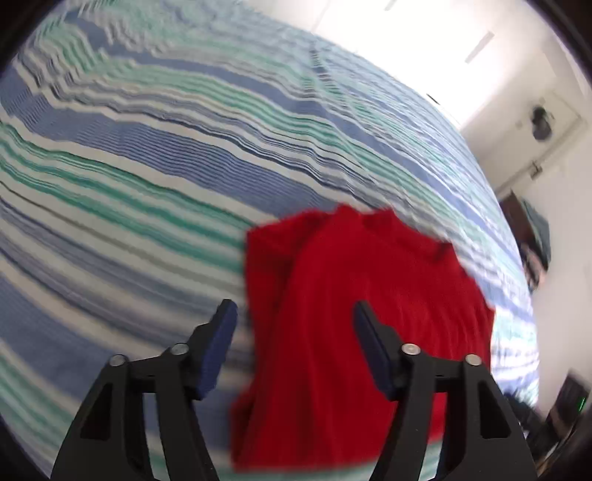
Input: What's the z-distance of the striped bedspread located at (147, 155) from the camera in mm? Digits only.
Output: 165
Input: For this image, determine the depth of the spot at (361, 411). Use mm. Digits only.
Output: 137
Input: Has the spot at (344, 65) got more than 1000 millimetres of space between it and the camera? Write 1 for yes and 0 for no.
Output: 0
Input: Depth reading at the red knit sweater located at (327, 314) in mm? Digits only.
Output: 165
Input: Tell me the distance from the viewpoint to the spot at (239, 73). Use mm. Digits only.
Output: 287
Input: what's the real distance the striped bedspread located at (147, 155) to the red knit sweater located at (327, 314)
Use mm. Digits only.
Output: 207
